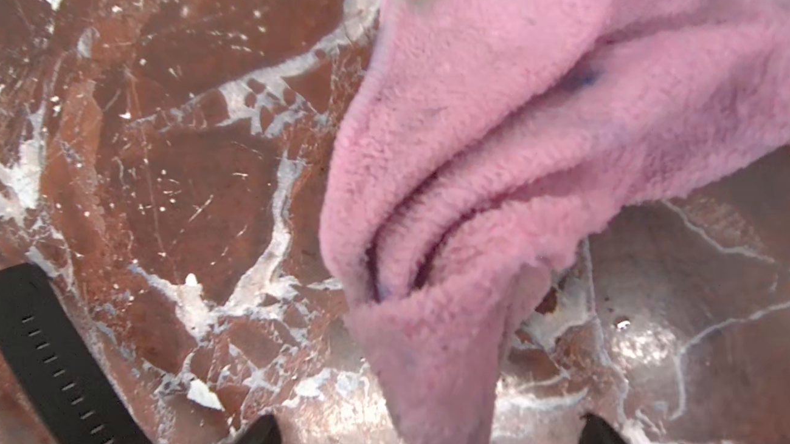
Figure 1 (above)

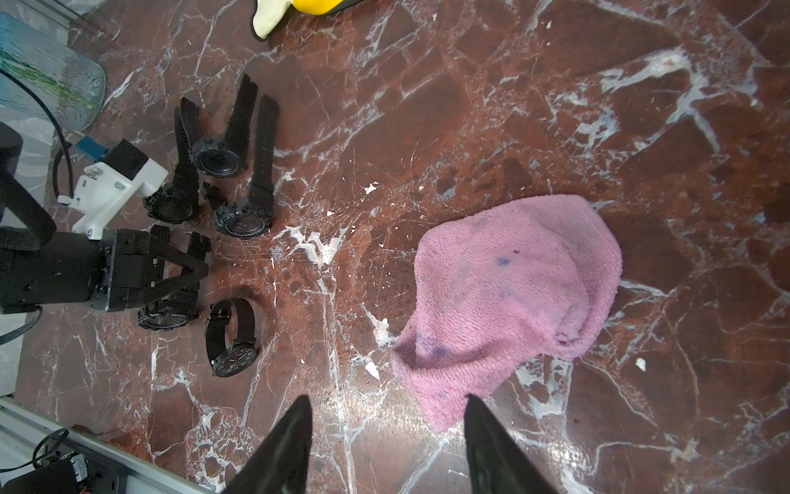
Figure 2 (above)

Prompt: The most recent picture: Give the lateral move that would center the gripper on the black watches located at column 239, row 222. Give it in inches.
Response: Left by 6 inches.

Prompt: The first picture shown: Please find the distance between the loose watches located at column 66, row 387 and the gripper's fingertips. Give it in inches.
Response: Approx. 6 inches.

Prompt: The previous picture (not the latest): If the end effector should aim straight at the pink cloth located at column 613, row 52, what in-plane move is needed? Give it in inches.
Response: Right by 2 inches; up by 3 inches.

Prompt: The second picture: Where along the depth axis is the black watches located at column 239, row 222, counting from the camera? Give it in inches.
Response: Approx. 11 inches.

